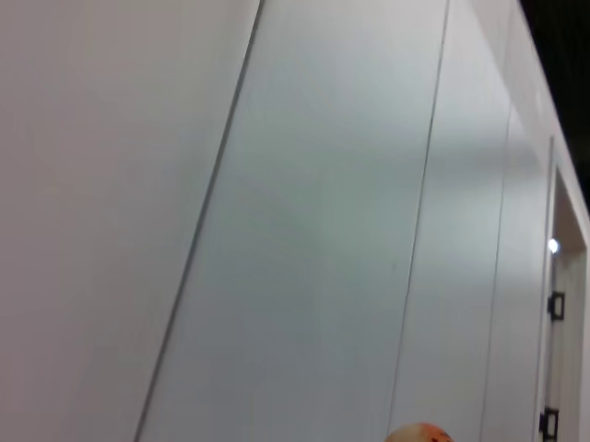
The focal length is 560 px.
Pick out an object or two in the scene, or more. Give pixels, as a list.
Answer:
- pastry [419, 433]

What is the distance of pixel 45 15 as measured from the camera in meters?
0.212
